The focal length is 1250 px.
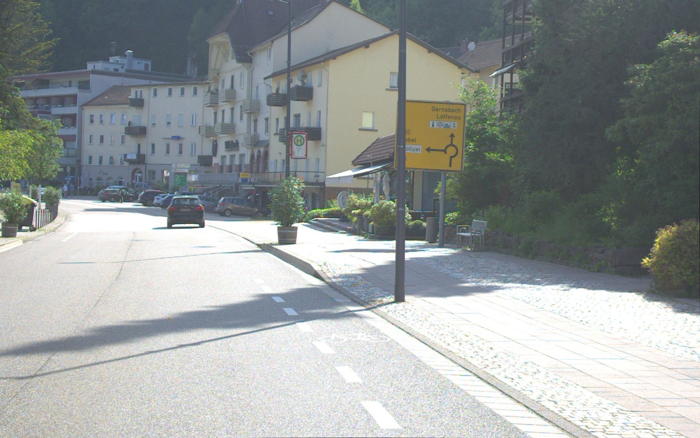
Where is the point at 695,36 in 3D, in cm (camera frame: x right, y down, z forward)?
(704, -359, 2533)

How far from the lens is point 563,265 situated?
26.1m

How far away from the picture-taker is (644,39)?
94.0 feet

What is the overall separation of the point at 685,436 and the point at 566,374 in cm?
289

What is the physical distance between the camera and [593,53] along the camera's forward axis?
29.9 metres

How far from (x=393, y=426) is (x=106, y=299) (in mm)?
10900

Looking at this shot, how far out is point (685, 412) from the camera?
9.28 meters

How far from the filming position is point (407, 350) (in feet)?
41.5

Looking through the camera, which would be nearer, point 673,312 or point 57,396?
point 57,396

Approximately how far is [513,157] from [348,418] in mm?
29571

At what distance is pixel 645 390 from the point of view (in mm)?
10316

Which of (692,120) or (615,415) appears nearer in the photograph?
(615,415)

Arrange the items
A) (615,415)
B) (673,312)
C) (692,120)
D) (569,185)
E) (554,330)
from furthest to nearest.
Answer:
1. (569,185)
2. (692,120)
3. (673,312)
4. (554,330)
5. (615,415)

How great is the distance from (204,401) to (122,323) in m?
5.98

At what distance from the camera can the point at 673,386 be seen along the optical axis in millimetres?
10534

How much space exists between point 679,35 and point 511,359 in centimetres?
1822

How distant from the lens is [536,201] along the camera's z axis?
33620 mm

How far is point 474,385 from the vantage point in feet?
33.8

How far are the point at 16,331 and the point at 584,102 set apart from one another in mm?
17310

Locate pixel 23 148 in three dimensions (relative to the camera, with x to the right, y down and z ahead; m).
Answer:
(-14.46, -2.95, 55.63)

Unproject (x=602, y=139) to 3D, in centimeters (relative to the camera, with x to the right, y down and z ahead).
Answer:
(601, -175, 2946)

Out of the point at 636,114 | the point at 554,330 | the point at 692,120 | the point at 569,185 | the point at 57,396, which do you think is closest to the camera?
the point at 57,396

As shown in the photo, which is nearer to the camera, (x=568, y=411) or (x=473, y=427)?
(x=473, y=427)
